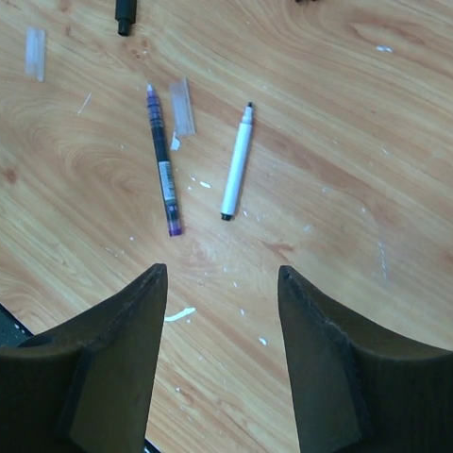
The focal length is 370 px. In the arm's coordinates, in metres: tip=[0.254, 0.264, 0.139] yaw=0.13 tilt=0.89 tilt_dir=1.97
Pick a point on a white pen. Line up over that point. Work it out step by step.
White pen: at (241, 148)
Where the gripper would land: (269, 247)
Gap right in the image ≈ -0.019 m
Gap up in the image ≈ 0.071 m
Image right, in the arm's axes = (cos(yaw), sin(yaw)) = (cos(0.13), sin(0.13)) = (0.992, 0.130)
Image up, in the arm's axes = (-sin(yaw), cos(yaw)) = (-0.130, 0.992)
Move = gap right * image right + gap up * image up = -0.019 * (0.992, 0.130) + 0.071 * (-0.130, 0.992) = (-0.028, 0.068) m
Target = tip + move = (0.254, 0.264) + (-0.028, 0.068) = (0.226, 0.332) m
Length of the move = sqrt((-0.028)^2 + 0.068^2) = 0.074 m
Lined up before moving (within 0.02 m)? 0.074 >= 0.02, so no
